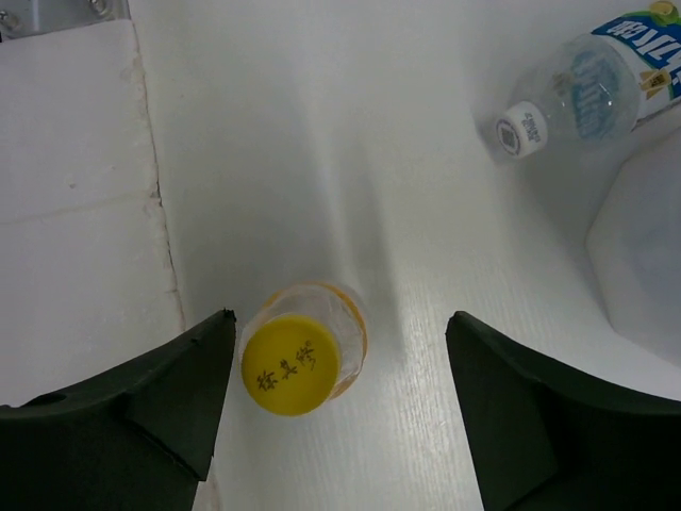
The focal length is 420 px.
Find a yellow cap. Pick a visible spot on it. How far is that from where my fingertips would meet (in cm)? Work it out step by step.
Where the fingertips would meet: at (340, 321), depth ~ 14.9 cm
Yellow cap: at (292, 357), depth ~ 13.5 cm
Forward = object depth - fingertip depth = 13.5 - 14.9 = -1.4 cm
Right of the fingertips ~ -1.5 cm
Down from the fingertips ~ 0.9 cm
Straight-line distance = sqrt(forward**2 + right**2 + down**2) = sqrt((-1.4)**2 + (-1.5)**2 + 0.9**2) = 2.2 cm
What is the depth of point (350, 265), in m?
0.279
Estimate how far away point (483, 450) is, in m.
0.113
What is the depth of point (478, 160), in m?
0.284
